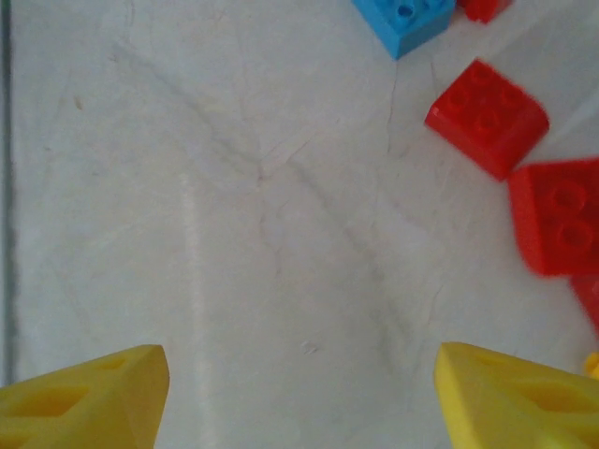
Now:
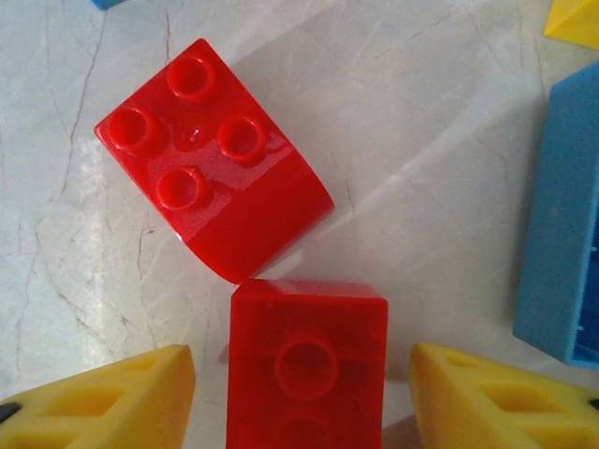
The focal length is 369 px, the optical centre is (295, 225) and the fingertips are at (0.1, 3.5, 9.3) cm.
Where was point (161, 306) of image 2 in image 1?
[453, 201]
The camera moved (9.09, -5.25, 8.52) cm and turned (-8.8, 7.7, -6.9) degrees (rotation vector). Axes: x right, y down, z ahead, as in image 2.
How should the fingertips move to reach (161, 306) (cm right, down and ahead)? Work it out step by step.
In image 1: (453, 201)
Lens distortion: small
Without the rotation = (453, 201) rotated by (8.8, -7.7, 6.9) degrees = (404, 162)
Parallax in x = 404 - 161 = 243 px
Pixels from centre = 404 - 295 = 109 px
Depth = (focal length * move right - pixels from centre * move ahead) / parallax = (369 * 9.09 - 109 * 8.52) / 243 = (3354.21 - 928.68) / 243 = 2425.53 / 243 = 10.0 cm
Right of the camera = (x - centre x) * depth / focal length = (161 - 295) * 10.0 / 369 = -3.6 cm
Down from the camera = (y - centre y) * depth / focal length = (306 - 225) * 10.0 / 369 = 2.2 cm
From the fingertips = (right, down, depth) - fingertips = (-3.6, 2.2, 10.0) - (0.1, 3.5, 9.3) = (-3.7, -1.3, 0.7) cm
If I closed now, would that point be between the fingertips? maybe
